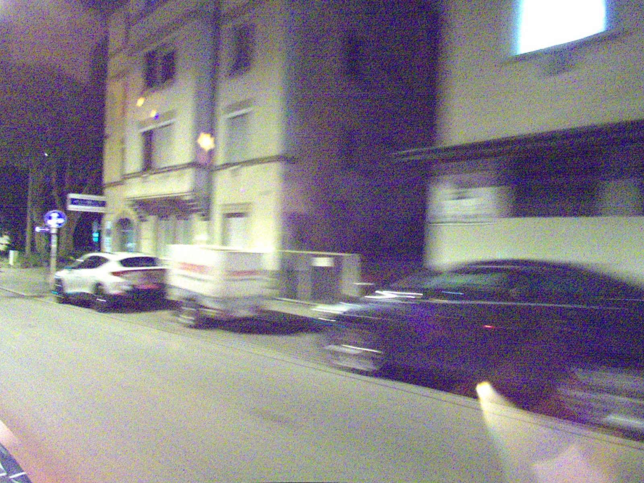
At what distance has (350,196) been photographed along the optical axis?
1390cm

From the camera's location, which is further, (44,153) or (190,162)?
(44,153)

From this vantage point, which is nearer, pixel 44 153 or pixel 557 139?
pixel 557 139

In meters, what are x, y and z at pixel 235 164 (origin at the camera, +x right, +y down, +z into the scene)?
(-2.86, -2.48, 13.08)

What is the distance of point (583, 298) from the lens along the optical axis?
149 inches

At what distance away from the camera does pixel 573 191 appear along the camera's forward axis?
12.3 metres

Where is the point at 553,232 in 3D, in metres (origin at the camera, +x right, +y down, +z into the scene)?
(4.04, -0.15, 7.23)

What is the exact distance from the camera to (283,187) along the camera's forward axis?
1177 cm

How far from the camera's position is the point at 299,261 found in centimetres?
1238

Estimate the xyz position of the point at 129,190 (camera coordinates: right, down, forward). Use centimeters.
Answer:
(-770, -198, 1573)

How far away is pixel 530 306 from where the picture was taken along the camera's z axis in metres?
3.87

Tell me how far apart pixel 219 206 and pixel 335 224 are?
3967 mm

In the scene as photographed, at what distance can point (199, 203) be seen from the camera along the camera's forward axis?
43.8ft

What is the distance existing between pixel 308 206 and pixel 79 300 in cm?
695

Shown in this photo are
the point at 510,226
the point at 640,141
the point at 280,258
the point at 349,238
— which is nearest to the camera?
the point at 640,141

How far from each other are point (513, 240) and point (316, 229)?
21.6 feet

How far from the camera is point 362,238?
1554 cm

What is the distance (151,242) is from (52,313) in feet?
20.0

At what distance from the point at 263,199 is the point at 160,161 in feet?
17.1

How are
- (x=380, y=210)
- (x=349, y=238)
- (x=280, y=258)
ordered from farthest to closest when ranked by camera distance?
(x=380, y=210) > (x=349, y=238) > (x=280, y=258)

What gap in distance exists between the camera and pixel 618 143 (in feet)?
21.8

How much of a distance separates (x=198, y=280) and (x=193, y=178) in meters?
6.20

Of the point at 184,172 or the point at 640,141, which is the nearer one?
the point at 640,141
